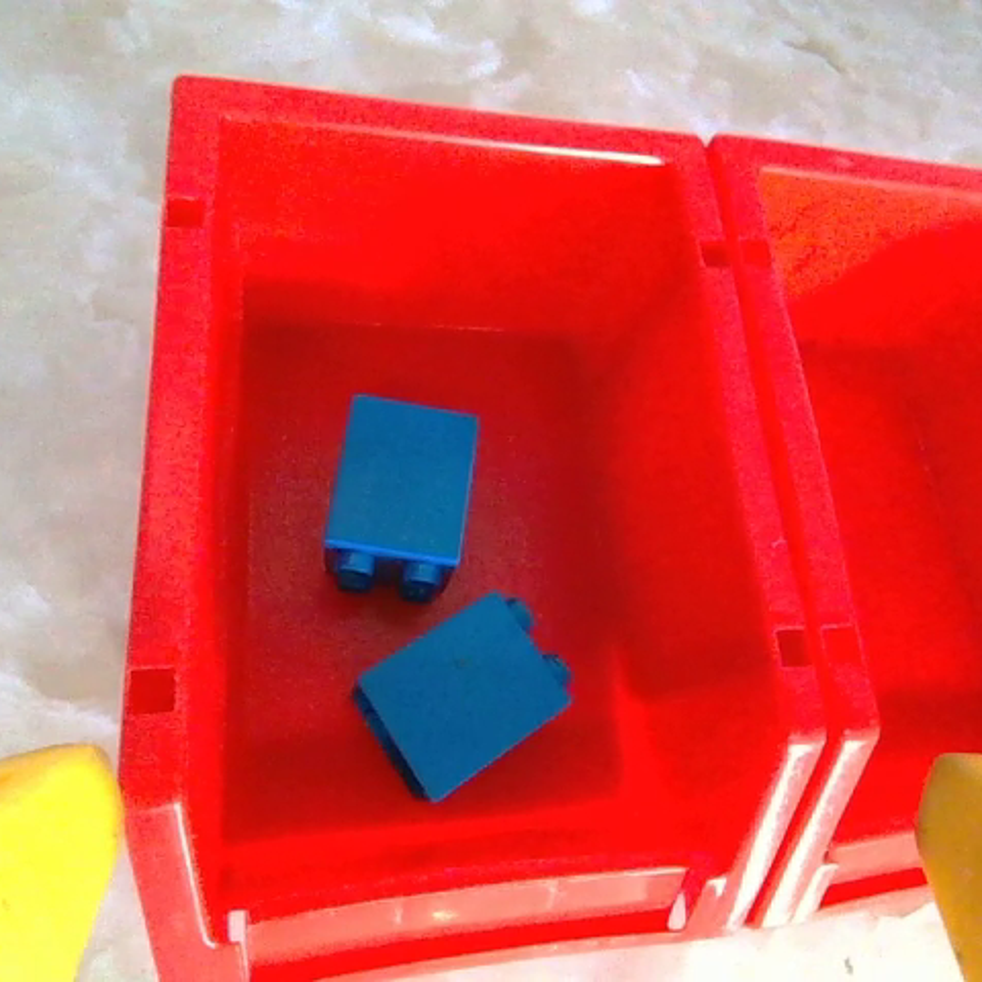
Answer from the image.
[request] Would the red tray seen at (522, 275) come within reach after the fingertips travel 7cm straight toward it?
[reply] no
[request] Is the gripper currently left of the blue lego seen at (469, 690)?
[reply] no
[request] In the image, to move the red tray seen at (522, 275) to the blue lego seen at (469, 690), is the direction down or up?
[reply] down
